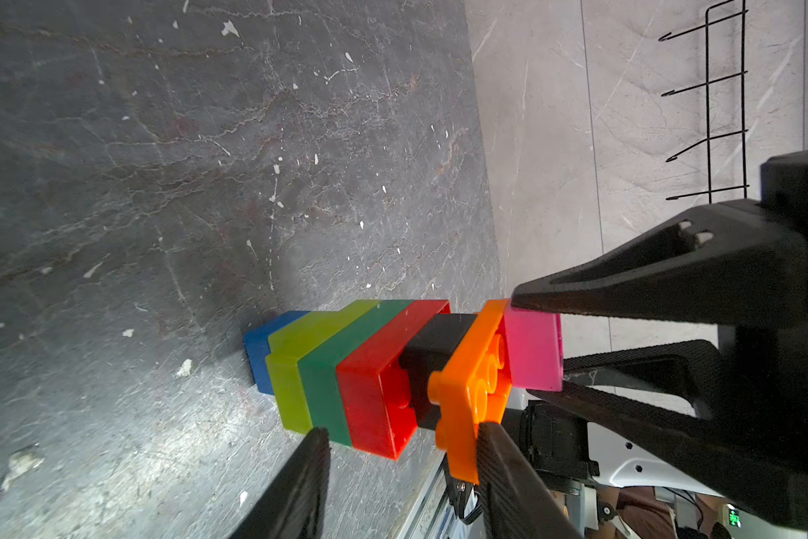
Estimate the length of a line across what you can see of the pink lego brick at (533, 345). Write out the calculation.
Real span ≈ 3.0 cm
Opposite edges: (531, 310), (537, 389)
Apparent span = sqrt((537 - 531)^2 + (389 - 310)^2) = 79 px
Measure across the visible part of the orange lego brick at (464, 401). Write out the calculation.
Real span ≈ 6.0 cm
Opposite edges: (448, 457), (495, 300)
Apparent span = sqrt((495 - 448)^2 + (457 - 300)^2) = 164 px
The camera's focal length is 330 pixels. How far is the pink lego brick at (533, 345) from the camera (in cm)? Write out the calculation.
Depth = focal length * real span / apparent span = 330 * 3.0 / 79 = 12.5 cm
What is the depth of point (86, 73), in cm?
12.4
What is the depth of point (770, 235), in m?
0.079
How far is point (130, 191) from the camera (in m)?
0.133
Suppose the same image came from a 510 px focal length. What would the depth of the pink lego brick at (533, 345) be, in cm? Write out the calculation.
Depth = focal length * real span / apparent span = 510 * 3.0 / 79 = 19.4 cm
